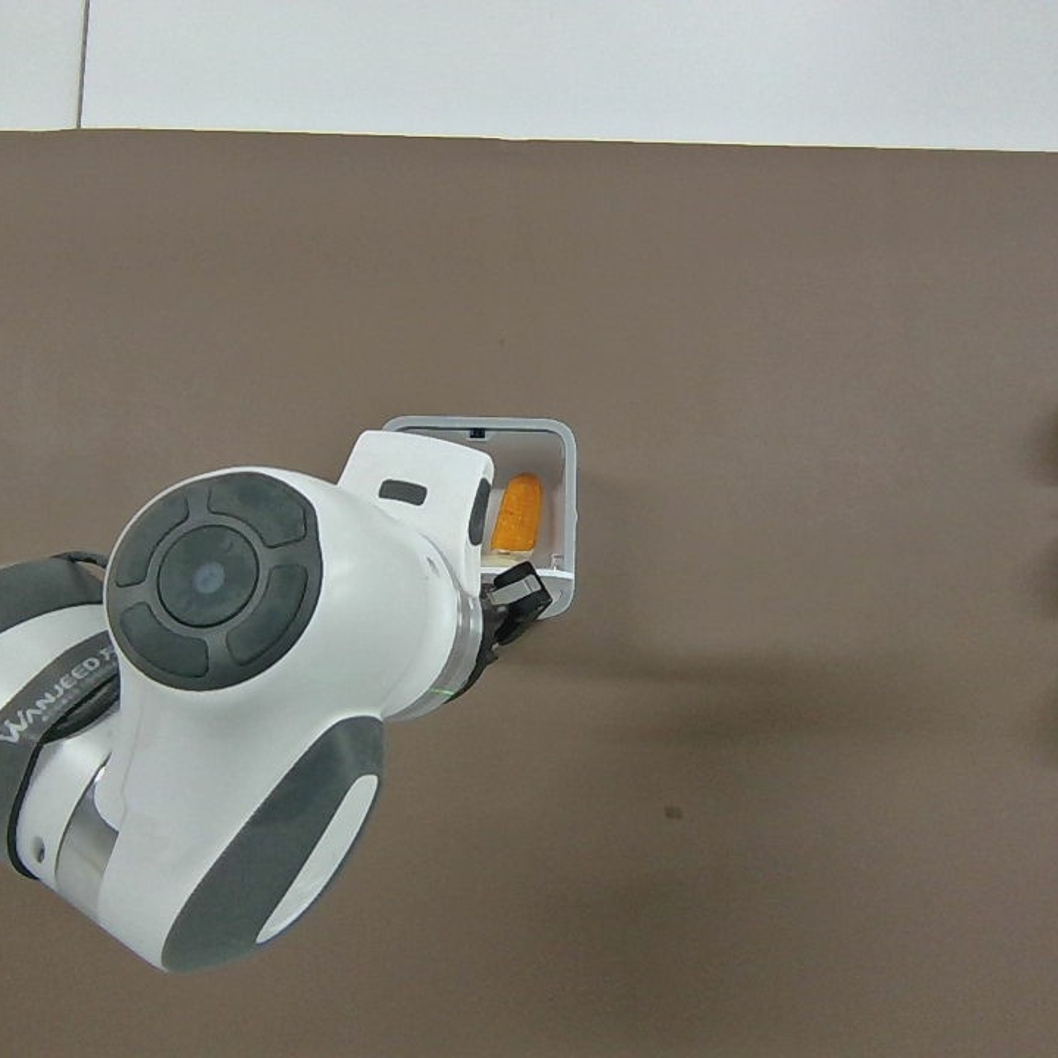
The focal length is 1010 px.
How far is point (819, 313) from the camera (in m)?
0.909
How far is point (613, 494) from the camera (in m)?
0.887
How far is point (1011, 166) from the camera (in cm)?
93.2
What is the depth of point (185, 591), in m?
0.310
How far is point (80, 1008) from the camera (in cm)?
81.8
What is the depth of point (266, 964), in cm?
82.6
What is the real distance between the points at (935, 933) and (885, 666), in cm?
22.2
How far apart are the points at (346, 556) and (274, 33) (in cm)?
79.7
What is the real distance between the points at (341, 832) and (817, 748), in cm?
59.5
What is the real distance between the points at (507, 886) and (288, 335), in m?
0.515
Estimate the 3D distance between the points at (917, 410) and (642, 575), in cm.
28.8
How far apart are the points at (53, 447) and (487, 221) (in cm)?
43.7
